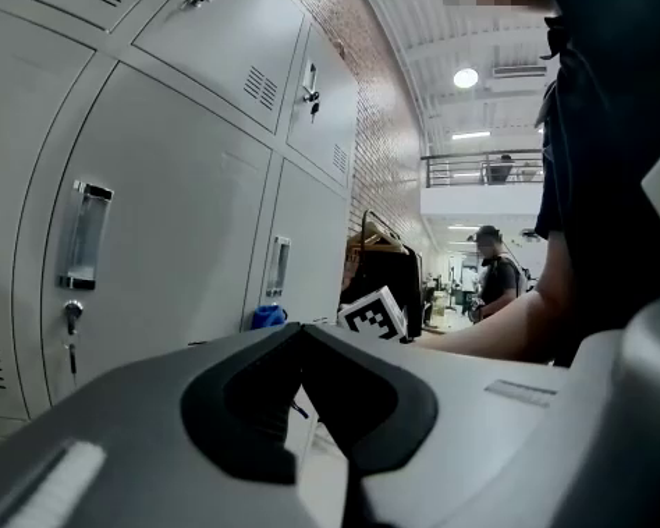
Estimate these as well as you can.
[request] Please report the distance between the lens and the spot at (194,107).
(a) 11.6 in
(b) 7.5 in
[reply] b
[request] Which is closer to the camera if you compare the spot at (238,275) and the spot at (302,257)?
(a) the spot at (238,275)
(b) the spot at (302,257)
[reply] a
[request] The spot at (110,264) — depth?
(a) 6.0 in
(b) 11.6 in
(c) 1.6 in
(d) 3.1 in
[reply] a
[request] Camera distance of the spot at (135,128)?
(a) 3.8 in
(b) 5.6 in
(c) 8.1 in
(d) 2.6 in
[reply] b
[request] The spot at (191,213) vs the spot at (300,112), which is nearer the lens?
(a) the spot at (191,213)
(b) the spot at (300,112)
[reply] a
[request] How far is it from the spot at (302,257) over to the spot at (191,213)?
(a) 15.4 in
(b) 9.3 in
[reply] b
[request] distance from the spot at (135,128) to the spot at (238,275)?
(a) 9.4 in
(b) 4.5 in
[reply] a
